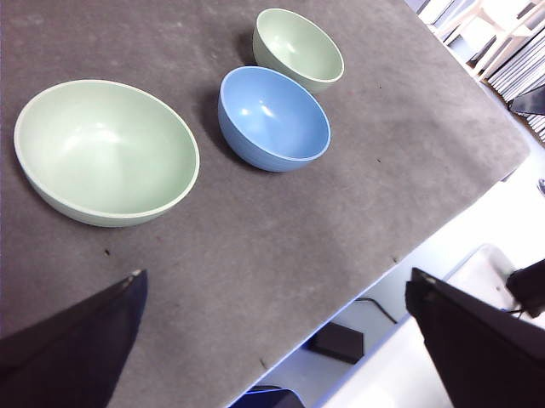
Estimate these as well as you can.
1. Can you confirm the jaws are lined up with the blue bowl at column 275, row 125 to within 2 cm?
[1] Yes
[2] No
[1]
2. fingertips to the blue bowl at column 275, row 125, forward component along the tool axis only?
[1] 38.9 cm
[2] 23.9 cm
[1]
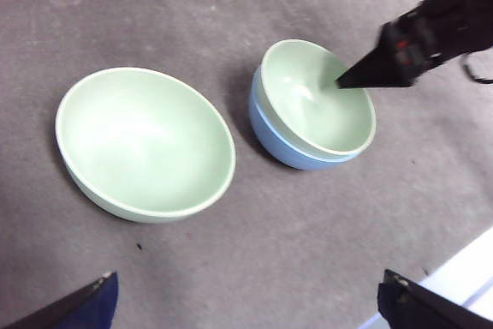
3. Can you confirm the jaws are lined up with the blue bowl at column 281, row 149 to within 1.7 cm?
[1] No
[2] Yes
[1]
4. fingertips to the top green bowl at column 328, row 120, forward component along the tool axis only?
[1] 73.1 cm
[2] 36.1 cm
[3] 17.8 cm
[2]
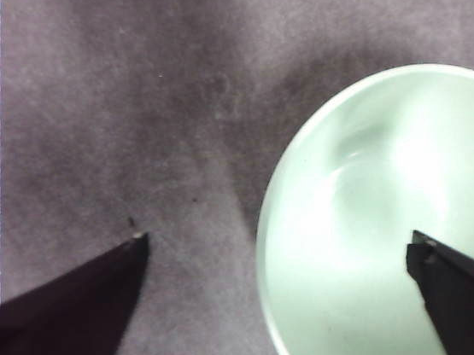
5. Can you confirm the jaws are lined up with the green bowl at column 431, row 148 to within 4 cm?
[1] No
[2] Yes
[1]
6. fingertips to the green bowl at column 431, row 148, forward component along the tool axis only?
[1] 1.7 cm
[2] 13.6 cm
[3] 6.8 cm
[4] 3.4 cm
[3]
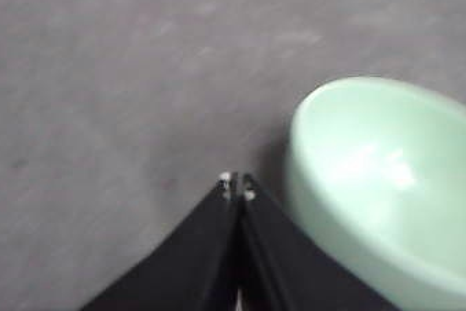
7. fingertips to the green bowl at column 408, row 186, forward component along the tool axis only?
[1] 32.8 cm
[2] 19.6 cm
[2]
